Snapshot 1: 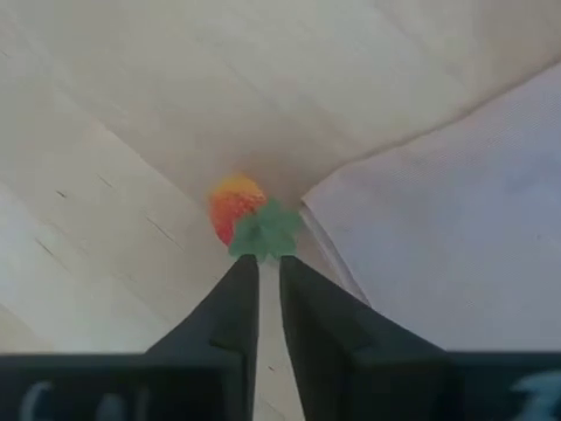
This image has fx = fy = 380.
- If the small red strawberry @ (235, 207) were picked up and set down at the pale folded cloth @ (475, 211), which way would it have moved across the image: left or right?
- right
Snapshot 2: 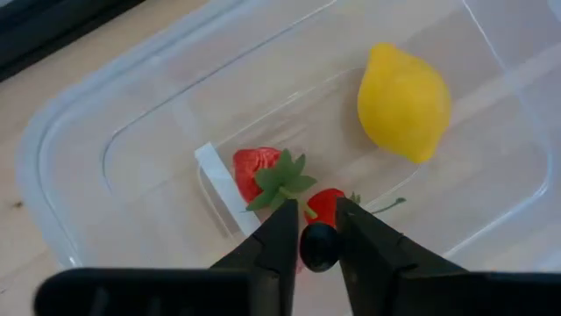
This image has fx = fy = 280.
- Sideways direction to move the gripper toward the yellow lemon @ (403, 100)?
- right
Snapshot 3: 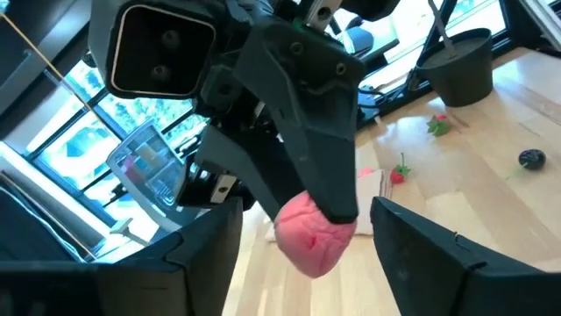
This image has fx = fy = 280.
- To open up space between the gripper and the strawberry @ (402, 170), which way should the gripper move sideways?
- left
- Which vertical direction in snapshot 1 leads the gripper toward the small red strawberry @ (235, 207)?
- up
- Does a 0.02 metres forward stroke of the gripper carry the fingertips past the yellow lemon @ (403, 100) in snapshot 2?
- no
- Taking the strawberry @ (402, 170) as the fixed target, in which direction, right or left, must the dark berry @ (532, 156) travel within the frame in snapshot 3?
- left
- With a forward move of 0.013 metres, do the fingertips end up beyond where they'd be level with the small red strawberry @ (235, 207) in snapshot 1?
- no
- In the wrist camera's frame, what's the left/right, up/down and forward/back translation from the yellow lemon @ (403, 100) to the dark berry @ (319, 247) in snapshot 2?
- 0.049 metres to the left; 0.057 metres down; 0.053 metres back
